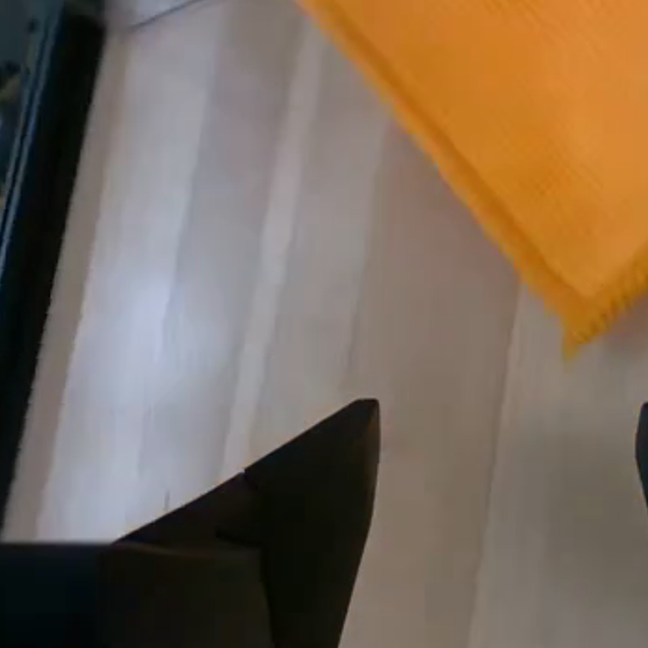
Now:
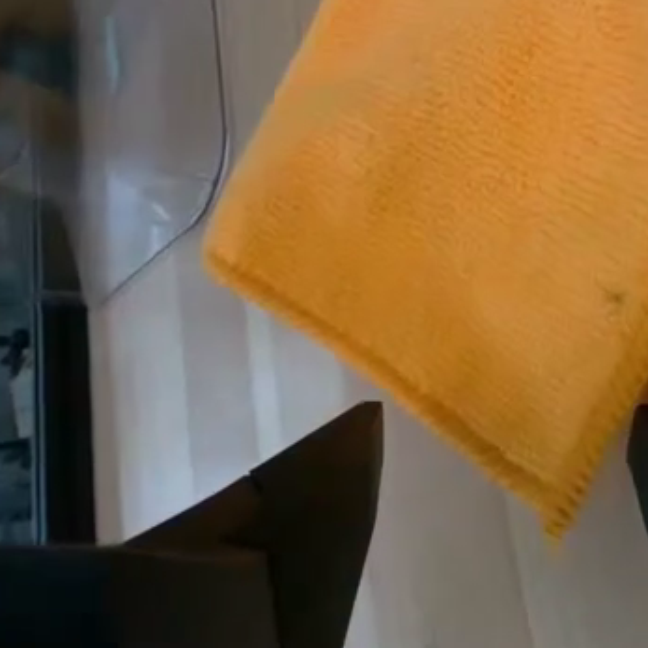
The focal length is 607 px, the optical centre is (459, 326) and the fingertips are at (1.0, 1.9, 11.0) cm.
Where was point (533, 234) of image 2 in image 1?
out of view
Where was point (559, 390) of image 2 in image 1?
[623, 217]
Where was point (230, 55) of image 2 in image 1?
out of view
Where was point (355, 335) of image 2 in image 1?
[429, 106]
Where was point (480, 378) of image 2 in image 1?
[545, 189]
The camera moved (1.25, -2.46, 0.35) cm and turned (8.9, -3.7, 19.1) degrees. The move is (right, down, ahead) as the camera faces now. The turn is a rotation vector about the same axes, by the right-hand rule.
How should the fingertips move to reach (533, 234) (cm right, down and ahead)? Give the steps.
In image 1: out of view, so can't triangulate
Estimated depth ≈ 10.5 cm
Right of the camera = (x - centre x) · depth / focal length = (533 - 459) · 10.5 / 607 = 1.3 cm
Down from the camera = (y - centre y) · depth / focal length = (234 - 326) · 10.5 / 607 = -1.6 cm
From the fingertips = (right, down, depth) - fingertips = (1.3, -1.6, 10.5) - (1.0, 1.9, 11.0) = (0.3, -3.5, -0.5) cm
Between the fingers? no
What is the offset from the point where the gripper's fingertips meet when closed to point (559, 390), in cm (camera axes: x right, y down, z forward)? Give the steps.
In image 1: (623, 217)
Lens distortion: small
Corrected for the turn = (623, 217) rotated by (-8.9, 3.7, -19.1) degrees = (632, 256)
Disparity in y = 256 - 390 = -134 px
Pixels from centre = 256 - 326 = -70 px
Depth = (focal length · move down - pixels from centre · move ahead) / disparity = (607 · (-2.46) - (-70) · 0.35) / (-134) = (-1493.22 - (-24.5)) / (-134) = -1468.72 / (-134) = 11.0 cm
Right of the camera = (x - centre x) · depth / focal length = (559 - 459) · 11.0 / 607 = 1.8 cm
Down from the camera = (y - centre y) · depth / focal length = (390 - 326) · 11.0 / 607 = 1.2 cm
From the fingertips = (right, down, depth) - fingertips = (1.8, 1.2, 11.0) - (1.0, 1.9, 11.0) = (0.8, -0.7, 0.0) cm
Between the fingers? yes
